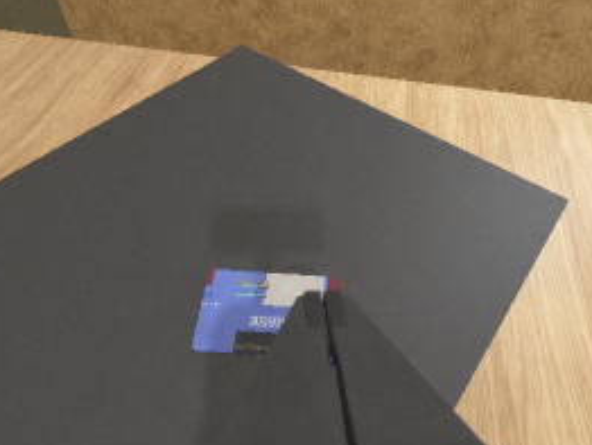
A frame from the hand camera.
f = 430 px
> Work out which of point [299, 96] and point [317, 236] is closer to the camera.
Point [317, 236].
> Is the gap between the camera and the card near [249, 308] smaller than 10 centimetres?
Nope.
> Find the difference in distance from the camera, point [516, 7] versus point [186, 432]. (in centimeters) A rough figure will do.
Roughly 35 centimetres.
